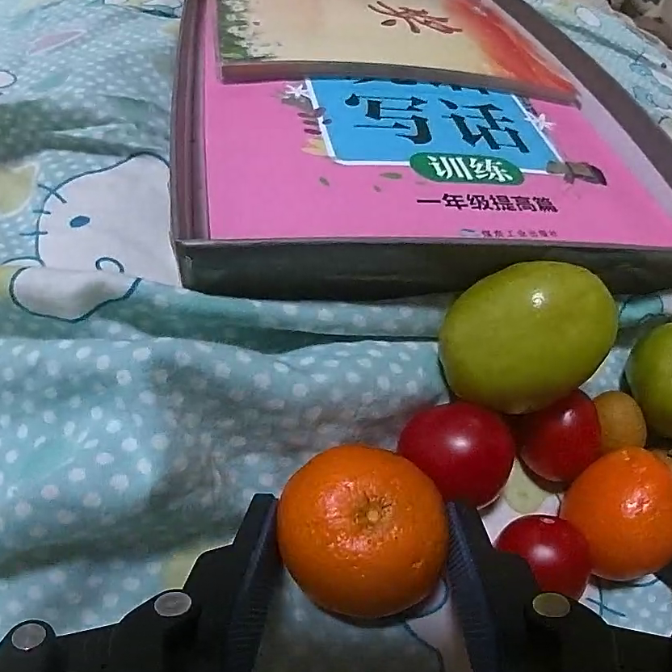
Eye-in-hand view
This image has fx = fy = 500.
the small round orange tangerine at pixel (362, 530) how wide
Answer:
0.037 metres.
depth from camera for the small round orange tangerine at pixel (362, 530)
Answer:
0.099 metres.
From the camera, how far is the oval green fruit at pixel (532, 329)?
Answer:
0.118 metres.
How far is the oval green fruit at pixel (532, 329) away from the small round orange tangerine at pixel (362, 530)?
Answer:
0.063 metres.
